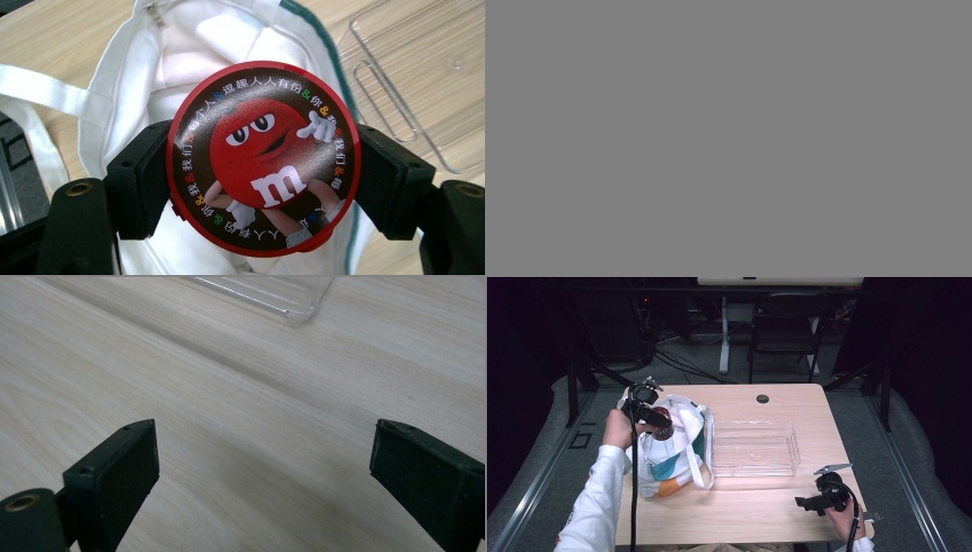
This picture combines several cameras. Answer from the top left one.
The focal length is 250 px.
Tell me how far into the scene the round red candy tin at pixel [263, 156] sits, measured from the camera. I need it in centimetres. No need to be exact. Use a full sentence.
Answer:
The round red candy tin at pixel [263, 156] appears at a camera distance of 7 cm.
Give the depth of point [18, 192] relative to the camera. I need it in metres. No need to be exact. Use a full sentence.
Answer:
Point [18, 192] lies at roughly 0.95 m from the camera.
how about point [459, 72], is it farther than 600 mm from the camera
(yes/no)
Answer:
No.
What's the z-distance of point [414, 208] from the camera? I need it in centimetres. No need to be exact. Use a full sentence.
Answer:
From where the picture was taken, point [414, 208] is about 7 cm away.
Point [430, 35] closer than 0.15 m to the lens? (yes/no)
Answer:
No.
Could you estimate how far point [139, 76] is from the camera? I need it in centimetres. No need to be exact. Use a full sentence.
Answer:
From where the picture was taken, point [139, 76] is about 25 cm away.
